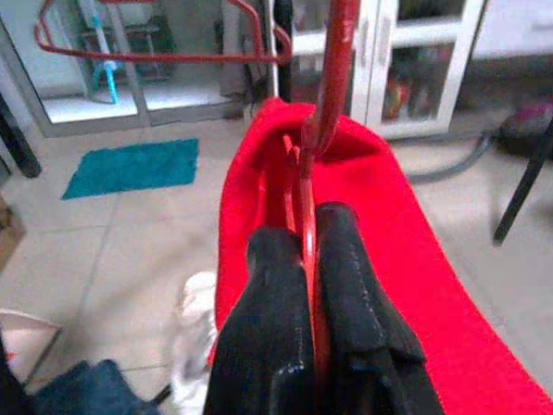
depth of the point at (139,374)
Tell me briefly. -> Looks like 33.6 in.
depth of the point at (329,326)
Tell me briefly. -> Looks like 2.5 in.
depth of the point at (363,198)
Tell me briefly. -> Looks like 5.9 in.
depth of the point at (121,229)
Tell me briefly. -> Looks like 47.6 in.
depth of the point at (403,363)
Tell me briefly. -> Looks like 2.4 in.
